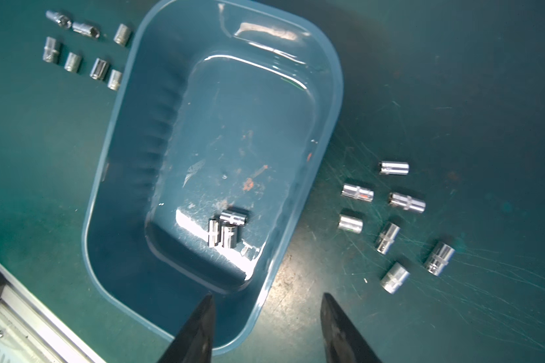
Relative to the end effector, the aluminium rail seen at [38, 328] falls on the left.
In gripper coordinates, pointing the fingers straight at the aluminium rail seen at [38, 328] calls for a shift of 30.7 cm to the left and 20.5 cm down.
